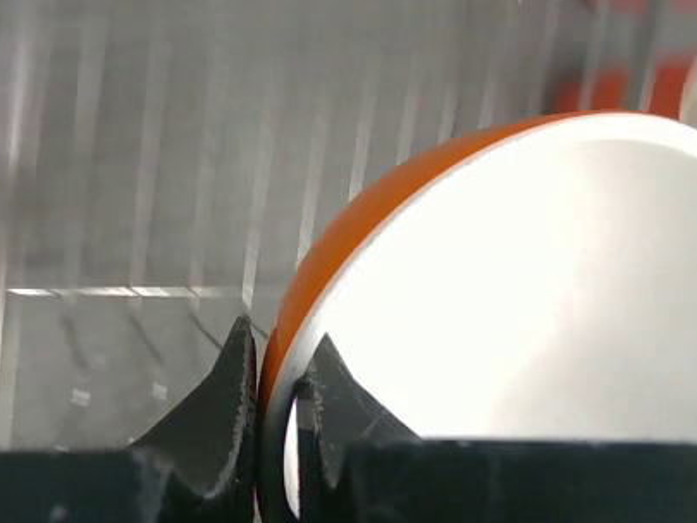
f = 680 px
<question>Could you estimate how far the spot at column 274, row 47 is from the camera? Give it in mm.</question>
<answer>~354 mm</answer>
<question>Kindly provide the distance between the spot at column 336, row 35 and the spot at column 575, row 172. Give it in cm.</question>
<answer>~25.6 cm</answer>
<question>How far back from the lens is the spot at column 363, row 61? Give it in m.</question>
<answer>~0.388 m</answer>
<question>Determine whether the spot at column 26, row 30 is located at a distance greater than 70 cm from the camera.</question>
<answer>no</answer>
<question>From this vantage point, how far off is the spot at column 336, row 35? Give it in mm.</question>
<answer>~374 mm</answer>
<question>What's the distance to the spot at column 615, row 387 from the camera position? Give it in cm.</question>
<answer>~17.2 cm</answer>
